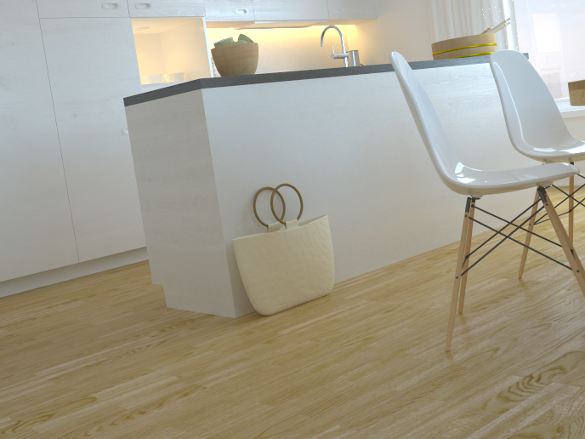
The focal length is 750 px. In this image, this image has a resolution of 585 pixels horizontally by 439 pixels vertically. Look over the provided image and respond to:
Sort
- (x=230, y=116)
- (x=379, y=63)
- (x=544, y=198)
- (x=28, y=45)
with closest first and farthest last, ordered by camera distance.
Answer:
1. (x=544, y=198)
2. (x=230, y=116)
3. (x=28, y=45)
4. (x=379, y=63)

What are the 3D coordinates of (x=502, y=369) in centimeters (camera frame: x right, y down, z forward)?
(56, 40, 202)

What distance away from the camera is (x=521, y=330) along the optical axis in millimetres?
2327

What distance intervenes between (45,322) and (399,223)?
171 centimetres

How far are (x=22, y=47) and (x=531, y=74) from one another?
9.19 ft

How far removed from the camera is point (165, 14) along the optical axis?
4.87 m

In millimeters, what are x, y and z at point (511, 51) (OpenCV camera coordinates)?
(903, -693, 3079)

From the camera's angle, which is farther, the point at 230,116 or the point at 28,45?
the point at 28,45

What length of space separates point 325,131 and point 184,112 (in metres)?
0.67

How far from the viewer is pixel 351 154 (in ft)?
11.3

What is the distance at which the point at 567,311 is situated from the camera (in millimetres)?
2450

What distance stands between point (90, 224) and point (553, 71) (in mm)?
3493

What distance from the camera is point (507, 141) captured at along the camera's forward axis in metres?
4.29

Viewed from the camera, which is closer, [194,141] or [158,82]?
[194,141]

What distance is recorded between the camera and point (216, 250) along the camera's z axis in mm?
3013

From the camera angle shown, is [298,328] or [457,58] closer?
[298,328]

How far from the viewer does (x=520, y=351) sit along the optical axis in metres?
2.14

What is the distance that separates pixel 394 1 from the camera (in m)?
6.37

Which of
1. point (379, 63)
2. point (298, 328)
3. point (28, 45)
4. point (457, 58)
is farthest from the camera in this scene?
point (379, 63)

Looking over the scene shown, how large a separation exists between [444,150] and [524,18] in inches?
143

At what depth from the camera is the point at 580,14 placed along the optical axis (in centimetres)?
530

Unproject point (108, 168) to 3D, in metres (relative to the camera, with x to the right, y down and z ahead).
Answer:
(-1.13, -0.32, 4.60)

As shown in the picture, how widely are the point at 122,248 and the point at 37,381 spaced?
2.19m
